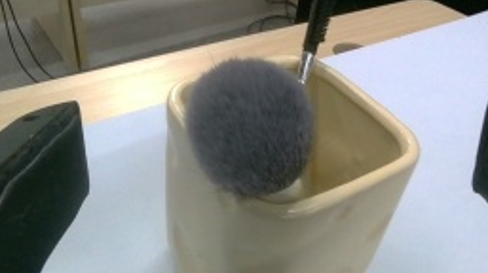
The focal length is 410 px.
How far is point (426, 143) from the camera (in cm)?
32.7
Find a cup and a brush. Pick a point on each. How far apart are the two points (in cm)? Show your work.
Cup: at (289, 211), depth ≈ 12.3 cm
Brush: at (251, 124), depth ≈ 9.3 cm
Gap across the image ≈ 3.1 cm
Depth gap = 12.3 - 9.3 = 3.0 cm
Total distance = √(gap across the image² + depth gap²) = √(3.1² + 3.0²) = 4.3 cm
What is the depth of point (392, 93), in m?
0.378
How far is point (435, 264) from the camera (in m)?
0.238
